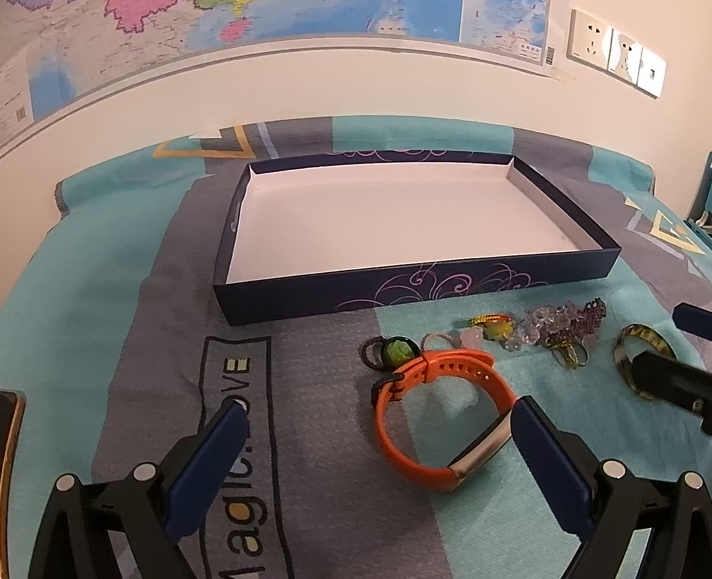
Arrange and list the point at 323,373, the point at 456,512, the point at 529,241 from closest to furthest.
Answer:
1. the point at 456,512
2. the point at 323,373
3. the point at 529,241

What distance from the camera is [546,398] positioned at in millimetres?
148

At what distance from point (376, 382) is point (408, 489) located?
0.06 meters

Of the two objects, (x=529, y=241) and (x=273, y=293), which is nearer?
(x=273, y=293)

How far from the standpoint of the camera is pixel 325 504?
0.12 metres

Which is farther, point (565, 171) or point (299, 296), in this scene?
point (565, 171)

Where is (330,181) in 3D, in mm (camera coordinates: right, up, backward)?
(-26, 108, -317)

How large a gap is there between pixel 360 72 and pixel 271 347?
1.142 ft

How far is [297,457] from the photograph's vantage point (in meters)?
0.13

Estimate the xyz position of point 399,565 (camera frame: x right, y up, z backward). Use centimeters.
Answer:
(1.5, -10.8, -9.5)

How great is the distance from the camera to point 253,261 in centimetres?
22.7

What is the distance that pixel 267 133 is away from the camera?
364 mm

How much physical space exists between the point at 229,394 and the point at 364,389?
0.07 metres

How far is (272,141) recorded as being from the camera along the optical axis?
1.220 ft

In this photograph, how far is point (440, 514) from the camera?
0.11 meters

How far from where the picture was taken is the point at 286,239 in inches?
9.69

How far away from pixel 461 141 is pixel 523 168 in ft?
0.36
